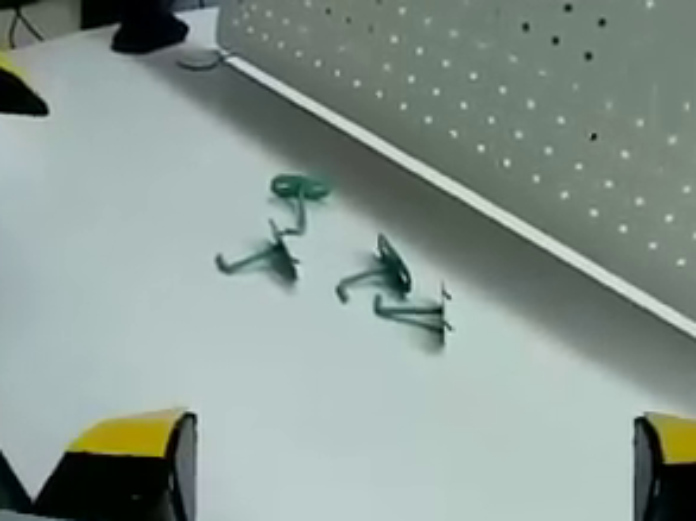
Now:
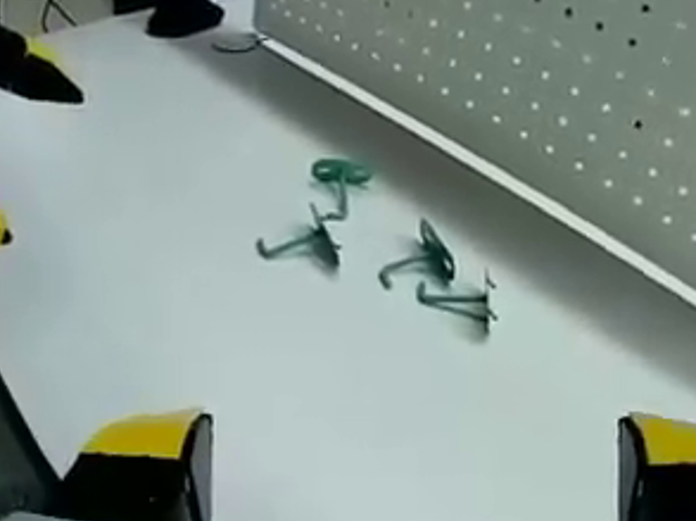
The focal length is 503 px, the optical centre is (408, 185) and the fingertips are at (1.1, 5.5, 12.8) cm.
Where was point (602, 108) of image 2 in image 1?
[557, 121]
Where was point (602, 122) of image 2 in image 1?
[557, 135]
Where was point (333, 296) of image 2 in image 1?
[292, 310]
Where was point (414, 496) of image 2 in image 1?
[375, 504]
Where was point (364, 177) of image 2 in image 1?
[322, 192]
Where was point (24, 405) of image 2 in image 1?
out of view
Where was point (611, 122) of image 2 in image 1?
[567, 135]
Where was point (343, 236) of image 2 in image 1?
[301, 251]
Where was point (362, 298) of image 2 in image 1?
[320, 312]
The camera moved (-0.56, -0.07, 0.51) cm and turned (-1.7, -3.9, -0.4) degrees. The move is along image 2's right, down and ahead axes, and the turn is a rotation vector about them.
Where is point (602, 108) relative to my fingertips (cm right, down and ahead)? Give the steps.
Same point in image 1: (557, 121)
Lens distortion: small
With the camera's turn undone = (557, 121) rotated by (1.7, 3.9, 0.4) degrees = (596, 105)
Parallax in x = 596 - 602 = -6 px, too small to triangulate
Depth ≈ 33.8 cm
Right of the camera ≈ 13.9 cm
Down from the camera ≈ -5.5 cm
From the fingertips = (right, down, depth) - fingertips = (13.9, -5.5, 33.8) - (1.1, 5.5, 12.8) = (12.8, -11.0, 21.0) cm
If I closed now, would that point be between the fingertips? no
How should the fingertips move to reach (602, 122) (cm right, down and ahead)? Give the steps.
Same point in image 1: (557, 135)
Lens distortion: small
With the camera's turn undone = (557, 135) rotated by (1.7, 3.9, 0.4) degrees = (596, 120)
Parallax in x = 596 - 602 = -6 px, too small to triangulate
Depth ≈ 34.1 cm
Right of the camera ≈ 13.9 cm
Down from the camera ≈ -4.5 cm
From the fingertips = (right, down, depth) - fingertips = (13.9, -4.5, 34.1) - (1.1, 5.5, 12.8) = (12.8, -10.0, 21.3) cm
If I closed now, would that point be between the fingertips? no
